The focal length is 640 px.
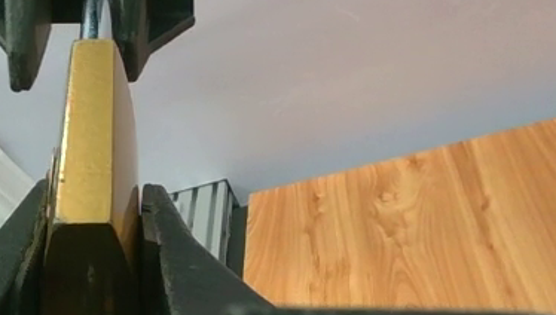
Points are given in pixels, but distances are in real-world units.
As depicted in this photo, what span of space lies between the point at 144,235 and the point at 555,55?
0.76 metres

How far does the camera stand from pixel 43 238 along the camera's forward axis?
0.10 m

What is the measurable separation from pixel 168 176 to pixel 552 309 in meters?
0.48

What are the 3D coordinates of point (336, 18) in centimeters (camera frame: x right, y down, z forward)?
(6.3, -15.9, 75.5)

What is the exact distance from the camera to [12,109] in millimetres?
825

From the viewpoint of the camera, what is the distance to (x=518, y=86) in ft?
2.65

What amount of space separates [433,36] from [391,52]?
47 millimetres

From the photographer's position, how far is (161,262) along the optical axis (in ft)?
0.31

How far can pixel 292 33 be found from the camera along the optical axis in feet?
2.51

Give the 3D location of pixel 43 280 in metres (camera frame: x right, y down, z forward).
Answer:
(-0.036, 0.019, 0.095)

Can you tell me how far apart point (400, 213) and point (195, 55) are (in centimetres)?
29.5

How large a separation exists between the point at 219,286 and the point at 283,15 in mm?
689

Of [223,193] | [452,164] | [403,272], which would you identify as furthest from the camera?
[223,193]

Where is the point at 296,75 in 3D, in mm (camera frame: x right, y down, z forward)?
(19, -101, 797)

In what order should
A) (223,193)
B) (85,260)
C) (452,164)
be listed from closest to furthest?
1. (85,260)
2. (452,164)
3. (223,193)

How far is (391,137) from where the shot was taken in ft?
2.78

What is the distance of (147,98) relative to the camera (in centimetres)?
81.8

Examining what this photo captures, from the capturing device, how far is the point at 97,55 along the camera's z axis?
125mm

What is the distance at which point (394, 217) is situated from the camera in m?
0.74

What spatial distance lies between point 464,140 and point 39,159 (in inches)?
22.04

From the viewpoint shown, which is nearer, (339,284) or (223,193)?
(339,284)

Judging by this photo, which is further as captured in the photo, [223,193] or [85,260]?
[223,193]

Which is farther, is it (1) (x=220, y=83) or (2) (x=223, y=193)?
(2) (x=223, y=193)
